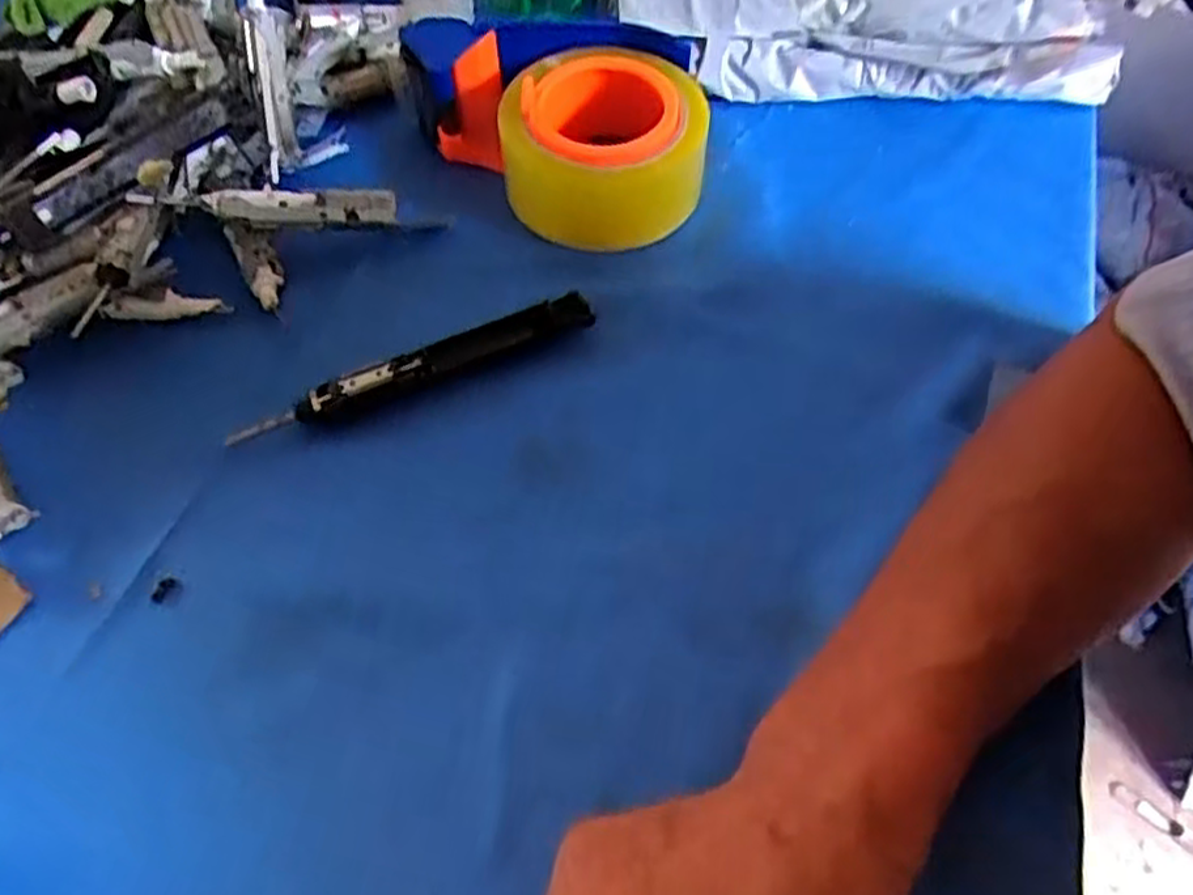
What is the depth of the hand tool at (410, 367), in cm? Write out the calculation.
Edges: (224, 442), (589, 308)
True size across the view ≈ 17.7 cm
Apparent size = √((589 - 224)² + (442 - 308)²) = 389 px
Focal length ≈ 890 px
Depth = focal length × true size / apparent size = 890 × 17.7 / 389 = 40.5 cm
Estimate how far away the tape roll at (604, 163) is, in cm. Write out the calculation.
Edges: (497, 123), (710, 123)
True size across the view ≈ 11.0 cm
Apparent size = 710 - 497 = 213 px
Depth = focal length × true size / apparent size = 890 × 11.0 / 213 = 46.0 cm
